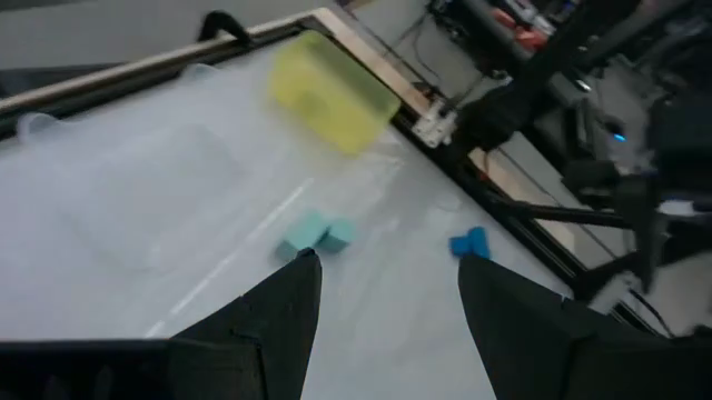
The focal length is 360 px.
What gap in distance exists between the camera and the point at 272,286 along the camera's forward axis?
0.261ft

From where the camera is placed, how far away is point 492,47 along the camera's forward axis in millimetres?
925

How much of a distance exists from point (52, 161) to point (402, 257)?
15.84 inches

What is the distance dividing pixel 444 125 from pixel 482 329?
0.658 meters

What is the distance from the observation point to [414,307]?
1.524 feet

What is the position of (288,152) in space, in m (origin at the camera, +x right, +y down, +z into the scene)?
(-0.097, -0.070, 0.497)

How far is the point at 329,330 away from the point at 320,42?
447mm

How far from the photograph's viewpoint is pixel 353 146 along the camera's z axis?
0.547m

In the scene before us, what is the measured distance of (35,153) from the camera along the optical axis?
0.331 m

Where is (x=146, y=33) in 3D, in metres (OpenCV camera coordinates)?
(-0.937, -0.746, 1.569)

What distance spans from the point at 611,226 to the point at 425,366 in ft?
1.346

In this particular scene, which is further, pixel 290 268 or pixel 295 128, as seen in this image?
pixel 295 128

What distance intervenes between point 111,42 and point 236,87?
1.353 metres

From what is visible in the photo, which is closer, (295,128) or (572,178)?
(572,178)

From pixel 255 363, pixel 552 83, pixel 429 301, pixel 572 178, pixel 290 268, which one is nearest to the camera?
pixel 255 363

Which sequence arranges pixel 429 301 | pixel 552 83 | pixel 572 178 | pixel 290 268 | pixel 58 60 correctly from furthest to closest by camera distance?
pixel 58 60 → pixel 552 83 → pixel 429 301 → pixel 572 178 → pixel 290 268

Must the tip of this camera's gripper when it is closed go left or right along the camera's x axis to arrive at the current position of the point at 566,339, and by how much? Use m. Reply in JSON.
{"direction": "right", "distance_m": 0.024}

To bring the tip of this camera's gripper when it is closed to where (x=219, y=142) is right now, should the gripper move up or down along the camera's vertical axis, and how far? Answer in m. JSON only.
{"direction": "up", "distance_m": 0.094}

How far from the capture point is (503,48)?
0.908 metres

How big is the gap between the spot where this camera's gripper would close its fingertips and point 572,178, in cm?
26.8

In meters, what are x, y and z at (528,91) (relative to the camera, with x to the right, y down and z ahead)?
(0.262, -0.173, 0.553)

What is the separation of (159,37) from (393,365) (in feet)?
5.827

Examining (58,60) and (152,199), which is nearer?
(152,199)

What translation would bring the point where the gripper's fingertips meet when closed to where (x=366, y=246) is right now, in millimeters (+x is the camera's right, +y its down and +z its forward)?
(0, 38, 368)

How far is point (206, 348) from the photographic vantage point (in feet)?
0.140

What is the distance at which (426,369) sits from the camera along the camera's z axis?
1.390 feet

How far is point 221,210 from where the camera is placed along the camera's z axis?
1.309 feet
